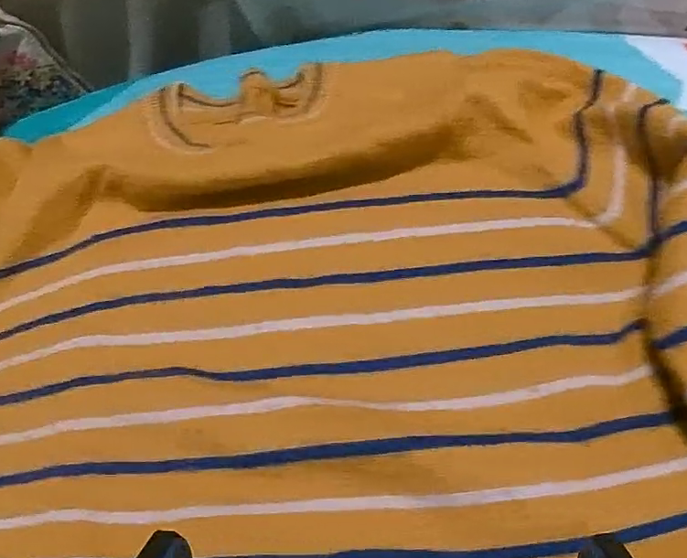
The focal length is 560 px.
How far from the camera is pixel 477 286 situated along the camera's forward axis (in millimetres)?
234

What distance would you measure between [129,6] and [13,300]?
26.5cm

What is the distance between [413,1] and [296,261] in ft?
0.75

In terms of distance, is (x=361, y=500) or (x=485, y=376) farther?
(x=485, y=376)

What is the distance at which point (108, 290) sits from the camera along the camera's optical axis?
261 millimetres

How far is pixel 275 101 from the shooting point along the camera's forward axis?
0.33m

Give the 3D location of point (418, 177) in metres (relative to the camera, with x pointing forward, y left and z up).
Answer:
(0.277, -0.036, 0.051)

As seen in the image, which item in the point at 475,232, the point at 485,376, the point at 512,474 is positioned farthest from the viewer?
the point at 475,232

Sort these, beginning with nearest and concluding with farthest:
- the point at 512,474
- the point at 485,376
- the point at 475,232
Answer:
the point at 512,474 < the point at 485,376 < the point at 475,232

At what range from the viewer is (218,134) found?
32.5cm

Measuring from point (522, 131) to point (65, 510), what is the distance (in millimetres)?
276

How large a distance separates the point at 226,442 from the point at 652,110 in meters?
0.26

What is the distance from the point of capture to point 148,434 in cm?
21.2

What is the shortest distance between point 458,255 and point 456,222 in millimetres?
19

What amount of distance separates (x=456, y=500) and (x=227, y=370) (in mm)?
106

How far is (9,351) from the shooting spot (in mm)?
251

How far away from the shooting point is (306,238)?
26.1 centimetres

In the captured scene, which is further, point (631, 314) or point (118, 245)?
point (118, 245)

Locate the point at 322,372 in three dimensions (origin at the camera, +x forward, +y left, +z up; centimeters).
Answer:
(21.8, 0.8, -3.7)

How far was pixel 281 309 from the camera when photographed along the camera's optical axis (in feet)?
0.79

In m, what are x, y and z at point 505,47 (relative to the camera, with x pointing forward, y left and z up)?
(0.355, -0.107, 0.164)

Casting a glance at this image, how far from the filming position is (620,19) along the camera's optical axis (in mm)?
356

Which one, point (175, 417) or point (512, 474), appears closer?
point (512, 474)
